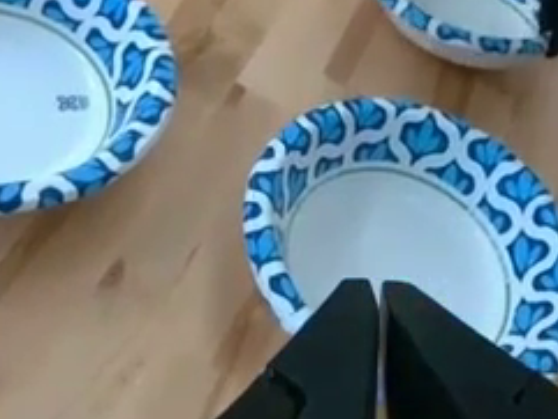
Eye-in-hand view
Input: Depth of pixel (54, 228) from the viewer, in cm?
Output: 37.1
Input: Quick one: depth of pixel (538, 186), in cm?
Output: 42.8
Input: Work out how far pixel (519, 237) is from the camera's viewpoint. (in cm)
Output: 42.1
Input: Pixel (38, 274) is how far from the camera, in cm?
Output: 35.5
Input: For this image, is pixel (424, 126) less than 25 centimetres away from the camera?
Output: no
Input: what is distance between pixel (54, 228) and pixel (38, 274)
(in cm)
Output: 2.6
